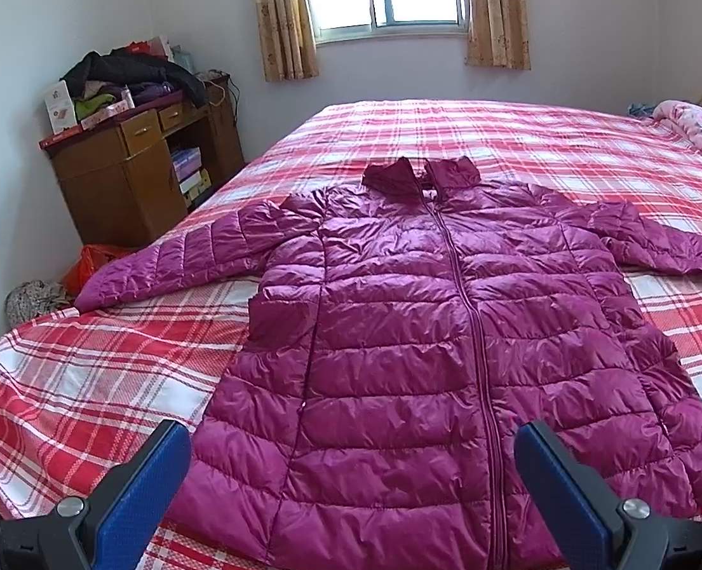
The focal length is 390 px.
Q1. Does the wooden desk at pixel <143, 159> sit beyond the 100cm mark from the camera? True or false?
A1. true

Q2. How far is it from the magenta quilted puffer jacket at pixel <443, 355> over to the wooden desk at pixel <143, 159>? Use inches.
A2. roughly 70.4in

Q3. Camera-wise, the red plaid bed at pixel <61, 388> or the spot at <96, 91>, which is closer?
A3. The red plaid bed at pixel <61, 388> is in front.

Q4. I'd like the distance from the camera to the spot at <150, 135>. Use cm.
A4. It's roughly 161.2cm from the lens.

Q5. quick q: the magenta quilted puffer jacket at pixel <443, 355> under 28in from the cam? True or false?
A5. true

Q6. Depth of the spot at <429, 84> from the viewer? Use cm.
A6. About 211.3cm.

